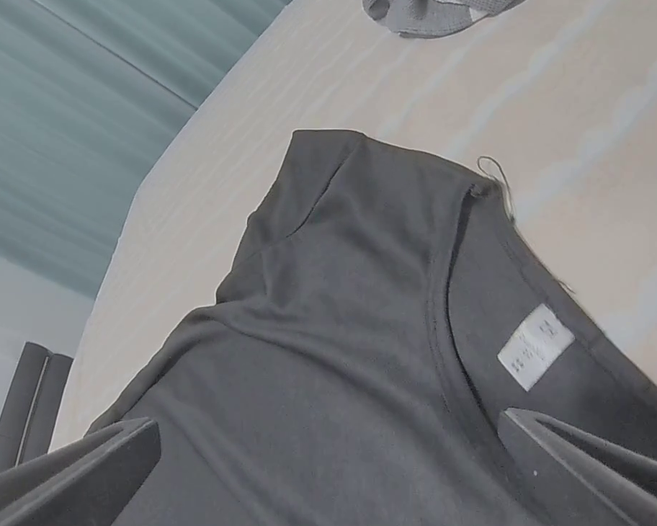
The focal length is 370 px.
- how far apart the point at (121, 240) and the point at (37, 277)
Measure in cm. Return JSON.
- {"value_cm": 157.9}
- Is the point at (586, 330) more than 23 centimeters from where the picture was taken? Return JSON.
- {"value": false}
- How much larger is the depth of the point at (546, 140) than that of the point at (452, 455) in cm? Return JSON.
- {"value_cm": 3.2}
